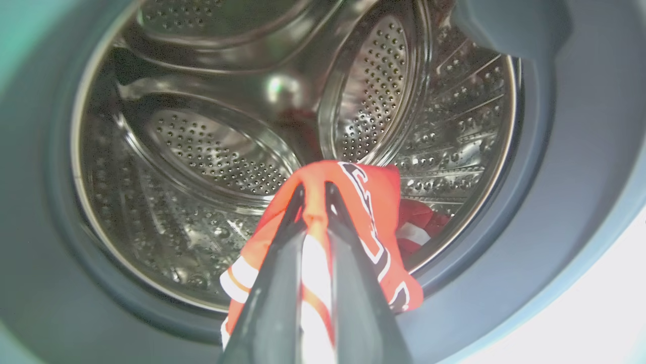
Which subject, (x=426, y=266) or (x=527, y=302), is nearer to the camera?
(x=527, y=302)

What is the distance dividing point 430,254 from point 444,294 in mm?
63

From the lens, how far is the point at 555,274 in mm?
183

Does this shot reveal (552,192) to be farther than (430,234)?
No

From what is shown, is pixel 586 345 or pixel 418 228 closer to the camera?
pixel 586 345

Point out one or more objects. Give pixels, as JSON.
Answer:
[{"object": "steel drum", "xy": [202, 151]}, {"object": "red garment", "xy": [376, 202]}]

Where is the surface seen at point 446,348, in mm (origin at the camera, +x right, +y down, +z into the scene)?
(112, 155, 217)

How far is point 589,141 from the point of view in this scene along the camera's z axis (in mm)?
152

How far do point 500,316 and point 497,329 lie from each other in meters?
0.01

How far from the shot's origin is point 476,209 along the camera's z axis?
0.957ft

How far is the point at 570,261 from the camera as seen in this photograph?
0.17 meters

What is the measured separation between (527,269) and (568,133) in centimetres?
11.5

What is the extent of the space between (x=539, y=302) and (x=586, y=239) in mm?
62

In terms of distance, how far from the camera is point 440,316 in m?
0.24

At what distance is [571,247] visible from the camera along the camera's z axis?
175 mm

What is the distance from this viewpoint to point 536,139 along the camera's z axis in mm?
198

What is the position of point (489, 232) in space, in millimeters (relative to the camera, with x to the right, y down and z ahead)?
(175, 60, 255)

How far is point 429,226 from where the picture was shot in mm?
355
